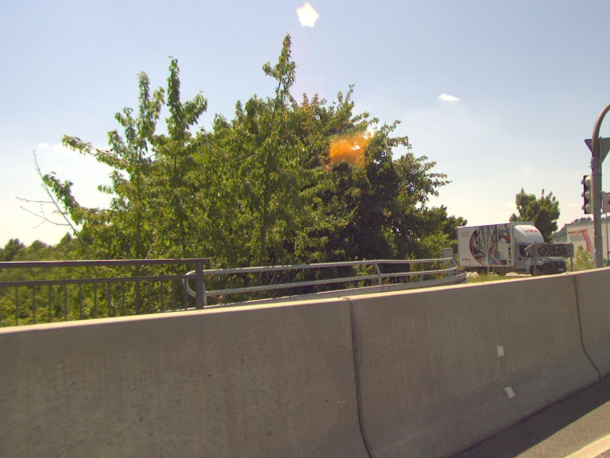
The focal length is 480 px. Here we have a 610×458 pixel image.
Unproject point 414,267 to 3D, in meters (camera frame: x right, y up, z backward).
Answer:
(2.70, -0.92, -11.57)

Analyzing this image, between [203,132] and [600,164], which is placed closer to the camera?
[203,132]

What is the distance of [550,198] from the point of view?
49.0 metres

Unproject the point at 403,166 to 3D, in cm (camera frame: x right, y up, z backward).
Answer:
(299, 180, -1437)

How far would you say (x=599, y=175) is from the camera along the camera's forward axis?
13.1 m

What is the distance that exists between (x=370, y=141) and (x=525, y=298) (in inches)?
399

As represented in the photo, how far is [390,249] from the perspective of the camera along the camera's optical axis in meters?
12.2

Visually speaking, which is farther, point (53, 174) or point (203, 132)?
point (53, 174)

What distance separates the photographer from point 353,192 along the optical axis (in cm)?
1279

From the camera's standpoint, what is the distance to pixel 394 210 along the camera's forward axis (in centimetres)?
1304

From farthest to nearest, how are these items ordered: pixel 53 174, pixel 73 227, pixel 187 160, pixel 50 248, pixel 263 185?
pixel 187 160 → pixel 263 185 → pixel 53 174 → pixel 50 248 → pixel 73 227

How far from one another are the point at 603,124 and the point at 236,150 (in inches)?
423

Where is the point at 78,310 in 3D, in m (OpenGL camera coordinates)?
(-3.22, -1.13, -7.13)

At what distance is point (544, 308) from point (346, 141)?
10468 millimetres

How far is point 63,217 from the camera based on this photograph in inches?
266

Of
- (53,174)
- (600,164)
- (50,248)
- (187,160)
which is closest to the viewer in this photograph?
(50,248)

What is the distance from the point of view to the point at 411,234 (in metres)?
15.5

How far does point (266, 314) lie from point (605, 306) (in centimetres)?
438

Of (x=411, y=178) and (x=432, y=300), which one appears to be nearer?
(x=432, y=300)

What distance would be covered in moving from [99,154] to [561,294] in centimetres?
615

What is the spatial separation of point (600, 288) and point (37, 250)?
7.54 m

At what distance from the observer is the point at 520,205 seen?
49589 mm

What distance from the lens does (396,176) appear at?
14.9m
